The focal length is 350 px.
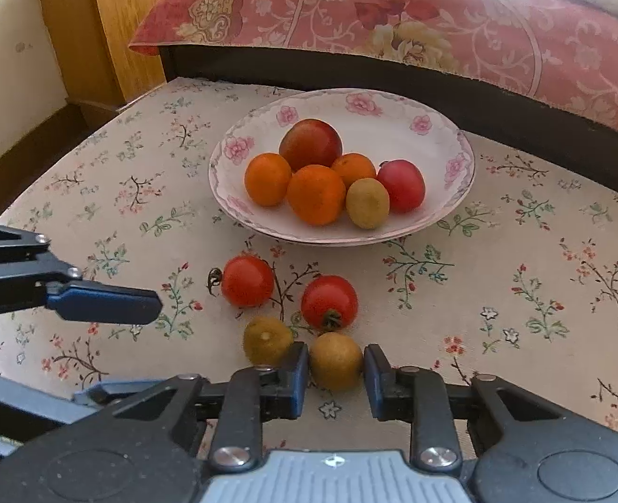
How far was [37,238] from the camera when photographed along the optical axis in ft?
0.415

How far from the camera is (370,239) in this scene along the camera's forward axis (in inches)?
6.76

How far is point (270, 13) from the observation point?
321 millimetres

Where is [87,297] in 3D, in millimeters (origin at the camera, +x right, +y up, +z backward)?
(-93, -18, -125)

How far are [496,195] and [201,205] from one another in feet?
0.719

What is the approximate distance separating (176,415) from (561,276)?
0.220 m

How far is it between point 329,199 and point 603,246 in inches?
7.94

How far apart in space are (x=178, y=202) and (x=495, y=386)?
9.68 inches

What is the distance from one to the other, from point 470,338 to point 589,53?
9.68 inches

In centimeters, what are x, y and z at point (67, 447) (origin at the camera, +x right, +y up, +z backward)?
(-4.7, -3.6, -4.7)

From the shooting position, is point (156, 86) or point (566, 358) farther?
point (156, 86)

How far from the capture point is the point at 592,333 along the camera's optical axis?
0.498 feet

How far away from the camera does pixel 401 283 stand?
0.194 meters

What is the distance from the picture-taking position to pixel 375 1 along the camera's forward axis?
26.0cm

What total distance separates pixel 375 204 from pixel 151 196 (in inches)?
7.23

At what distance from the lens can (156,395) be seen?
79mm

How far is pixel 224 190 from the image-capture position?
22.0cm

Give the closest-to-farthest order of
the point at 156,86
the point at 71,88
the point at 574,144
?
the point at 574,144 < the point at 156,86 < the point at 71,88

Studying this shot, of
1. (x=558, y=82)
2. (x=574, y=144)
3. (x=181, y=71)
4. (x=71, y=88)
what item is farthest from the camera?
(x=71, y=88)

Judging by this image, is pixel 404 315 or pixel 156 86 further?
pixel 156 86

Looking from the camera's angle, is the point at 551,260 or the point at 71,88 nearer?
the point at 551,260

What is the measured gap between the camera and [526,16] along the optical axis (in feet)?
0.643

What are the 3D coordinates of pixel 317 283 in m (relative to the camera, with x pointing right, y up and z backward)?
(0.004, -0.016, -0.175)
